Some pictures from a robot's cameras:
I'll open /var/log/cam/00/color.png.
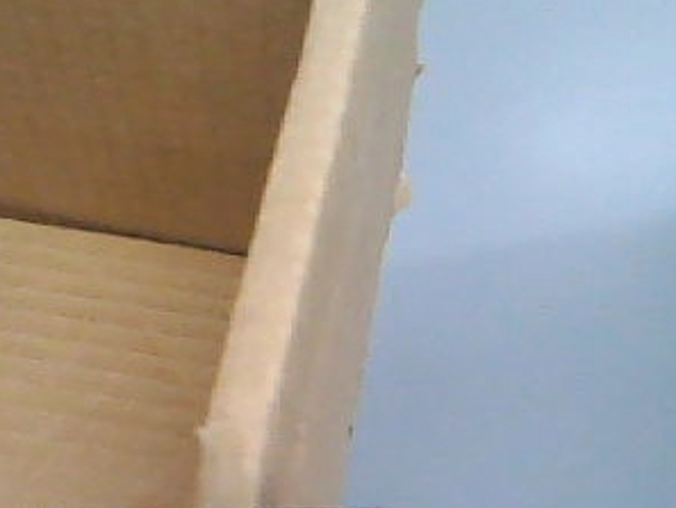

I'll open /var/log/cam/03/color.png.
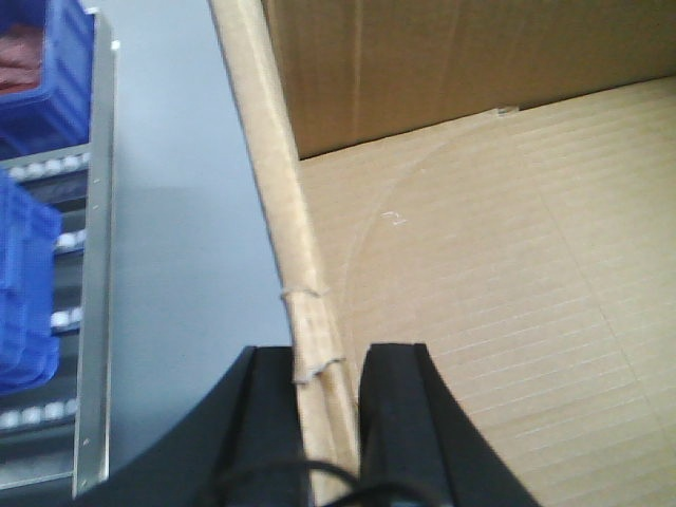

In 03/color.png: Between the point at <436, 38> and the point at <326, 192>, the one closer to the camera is the point at <436, 38>.
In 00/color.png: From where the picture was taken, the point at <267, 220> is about 0.110 m away.
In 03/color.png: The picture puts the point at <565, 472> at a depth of 0.255 m.
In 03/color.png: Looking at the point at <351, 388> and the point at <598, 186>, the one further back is the point at <598, 186>.
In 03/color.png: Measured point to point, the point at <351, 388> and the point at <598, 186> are 0.293 m apart.
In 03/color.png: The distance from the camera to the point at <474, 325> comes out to 0.288 m.
